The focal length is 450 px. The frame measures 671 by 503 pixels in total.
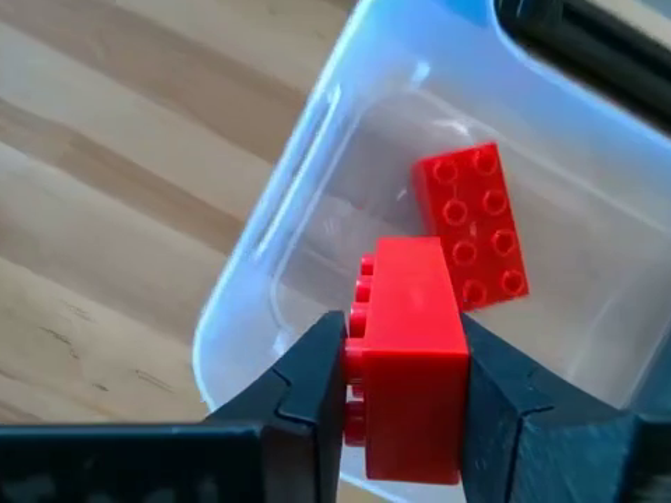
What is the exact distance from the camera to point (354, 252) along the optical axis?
0.664ft

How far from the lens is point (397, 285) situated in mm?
106

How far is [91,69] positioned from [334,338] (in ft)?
0.568

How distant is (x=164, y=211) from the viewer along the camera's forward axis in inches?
7.77

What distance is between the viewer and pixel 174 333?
0.201 meters

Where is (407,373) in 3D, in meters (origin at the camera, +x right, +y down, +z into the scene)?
(0.013, 0.022, 0.080)

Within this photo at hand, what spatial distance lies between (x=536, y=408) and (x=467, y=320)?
0.038m

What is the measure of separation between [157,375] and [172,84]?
0.414ft

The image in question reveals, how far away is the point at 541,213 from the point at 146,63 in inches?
7.29

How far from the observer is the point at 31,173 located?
0.637 ft

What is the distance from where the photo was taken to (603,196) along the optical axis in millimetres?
204

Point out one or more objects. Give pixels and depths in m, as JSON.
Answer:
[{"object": "red brick", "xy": [406, 351], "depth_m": 0.080}]

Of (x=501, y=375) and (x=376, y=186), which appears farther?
(x=376, y=186)

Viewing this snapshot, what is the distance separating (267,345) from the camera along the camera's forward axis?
0.666ft

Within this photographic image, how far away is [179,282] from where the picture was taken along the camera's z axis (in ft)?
0.655

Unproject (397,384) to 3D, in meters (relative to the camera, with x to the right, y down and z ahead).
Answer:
(0.011, 0.024, 0.080)

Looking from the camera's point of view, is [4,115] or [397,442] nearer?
[397,442]

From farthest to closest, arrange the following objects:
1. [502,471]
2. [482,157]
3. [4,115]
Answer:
[4,115] > [482,157] > [502,471]
